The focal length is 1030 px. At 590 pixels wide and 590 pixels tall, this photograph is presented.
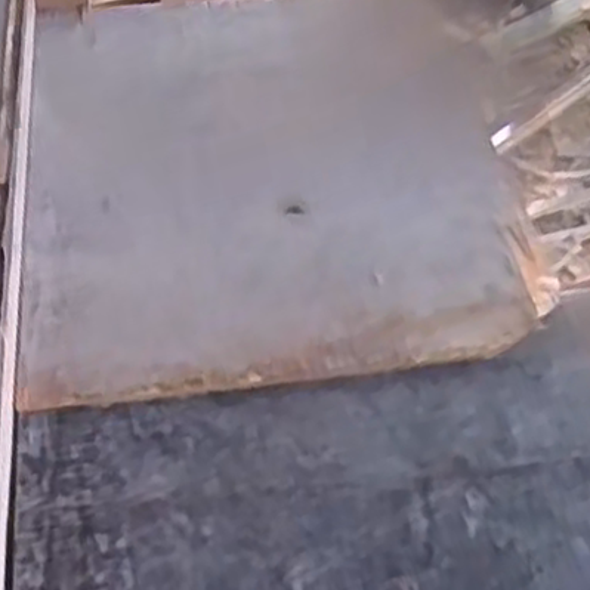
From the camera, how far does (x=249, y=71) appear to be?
1116 mm

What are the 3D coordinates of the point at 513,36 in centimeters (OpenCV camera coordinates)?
(48.3, -57.1, 224.1)

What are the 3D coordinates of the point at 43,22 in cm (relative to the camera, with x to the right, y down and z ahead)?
(-29.7, -32.1, 118.4)

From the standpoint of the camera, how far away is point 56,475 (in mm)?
777

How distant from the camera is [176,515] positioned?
75.4cm

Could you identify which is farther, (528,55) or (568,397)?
(528,55)

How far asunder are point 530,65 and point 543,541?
163.5 cm

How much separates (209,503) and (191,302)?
7.41 inches

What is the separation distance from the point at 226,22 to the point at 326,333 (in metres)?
0.480

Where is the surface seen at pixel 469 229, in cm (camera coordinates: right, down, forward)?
(15.7, -5.9, 93.1)

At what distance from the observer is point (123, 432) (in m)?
0.802

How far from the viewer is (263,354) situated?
843mm

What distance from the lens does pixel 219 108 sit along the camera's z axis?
1.045 metres

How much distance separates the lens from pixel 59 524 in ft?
2.458

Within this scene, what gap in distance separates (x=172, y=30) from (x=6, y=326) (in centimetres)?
50.6

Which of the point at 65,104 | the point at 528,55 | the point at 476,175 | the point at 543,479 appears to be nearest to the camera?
the point at 543,479

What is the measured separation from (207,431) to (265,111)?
1.239 feet

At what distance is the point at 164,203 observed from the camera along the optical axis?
959 millimetres

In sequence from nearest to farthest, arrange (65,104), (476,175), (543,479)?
1. (543,479)
2. (476,175)
3. (65,104)

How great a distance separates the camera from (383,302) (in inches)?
34.40

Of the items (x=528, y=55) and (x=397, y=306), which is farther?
(x=528, y=55)

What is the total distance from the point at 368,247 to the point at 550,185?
1.119m

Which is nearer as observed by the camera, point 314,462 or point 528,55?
point 314,462
